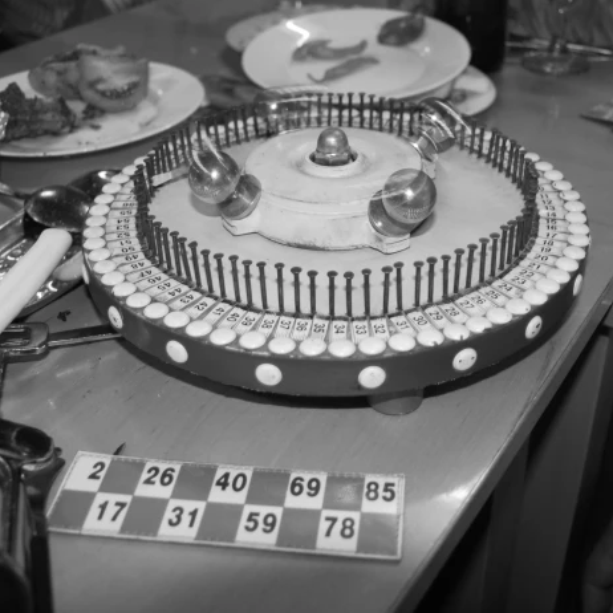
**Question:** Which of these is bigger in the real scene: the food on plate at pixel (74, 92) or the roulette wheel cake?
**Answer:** roulette wheel cake

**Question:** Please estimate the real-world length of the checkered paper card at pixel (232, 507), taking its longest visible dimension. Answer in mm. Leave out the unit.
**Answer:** 205

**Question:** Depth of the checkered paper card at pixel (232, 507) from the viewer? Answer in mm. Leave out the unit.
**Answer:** 646

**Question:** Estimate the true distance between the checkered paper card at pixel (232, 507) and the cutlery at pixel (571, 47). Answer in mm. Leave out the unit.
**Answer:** 823

